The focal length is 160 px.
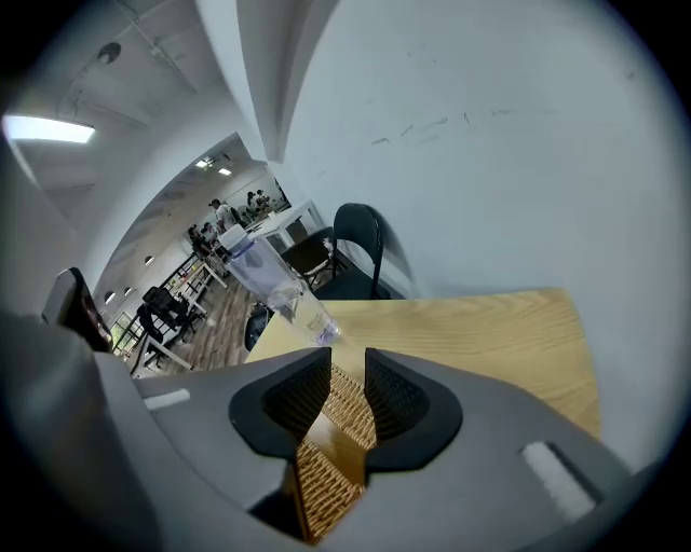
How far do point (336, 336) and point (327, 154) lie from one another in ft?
2.403

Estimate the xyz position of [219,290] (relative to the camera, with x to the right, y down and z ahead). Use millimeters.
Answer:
(-2747, 433, 2950)

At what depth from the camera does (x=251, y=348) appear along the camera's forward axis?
121.8cm

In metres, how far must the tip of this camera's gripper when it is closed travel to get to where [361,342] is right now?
0.160

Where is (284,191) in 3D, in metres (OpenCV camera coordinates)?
(-0.921, -1.148, 2.140)

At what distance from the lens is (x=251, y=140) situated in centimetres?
166.8

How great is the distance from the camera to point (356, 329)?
10.71 inches

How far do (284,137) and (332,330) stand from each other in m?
1.474

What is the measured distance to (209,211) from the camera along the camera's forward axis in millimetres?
3926

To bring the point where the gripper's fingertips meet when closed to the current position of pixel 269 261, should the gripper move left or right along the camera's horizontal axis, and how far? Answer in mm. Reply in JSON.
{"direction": "left", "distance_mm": 90}

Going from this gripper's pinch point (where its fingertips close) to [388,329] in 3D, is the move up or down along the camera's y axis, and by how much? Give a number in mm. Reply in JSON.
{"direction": "down", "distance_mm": 41}

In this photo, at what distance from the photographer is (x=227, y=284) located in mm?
3025

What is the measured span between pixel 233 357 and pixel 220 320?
0.995 m

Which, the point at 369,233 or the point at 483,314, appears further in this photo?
the point at 369,233

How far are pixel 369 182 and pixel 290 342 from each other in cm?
52.5

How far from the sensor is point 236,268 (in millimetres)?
177

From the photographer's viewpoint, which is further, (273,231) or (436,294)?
(273,231)

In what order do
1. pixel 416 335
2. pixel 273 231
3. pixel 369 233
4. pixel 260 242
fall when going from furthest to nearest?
pixel 273 231
pixel 369 233
pixel 416 335
pixel 260 242

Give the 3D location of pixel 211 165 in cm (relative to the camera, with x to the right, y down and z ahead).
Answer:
(-367.4, -282.1, 313.8)

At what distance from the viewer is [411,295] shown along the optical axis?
2.440 feet

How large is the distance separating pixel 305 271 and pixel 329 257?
0.205 meters

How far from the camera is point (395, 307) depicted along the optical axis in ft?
0.884

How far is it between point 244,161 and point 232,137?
145.58 inches

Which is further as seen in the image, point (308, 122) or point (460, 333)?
point (308, 122)

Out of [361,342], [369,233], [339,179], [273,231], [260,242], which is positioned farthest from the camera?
[273,231]

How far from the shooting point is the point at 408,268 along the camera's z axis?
628mm

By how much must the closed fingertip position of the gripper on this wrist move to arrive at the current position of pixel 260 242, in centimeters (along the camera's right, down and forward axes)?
(-9.9, -8.8, 7.7)
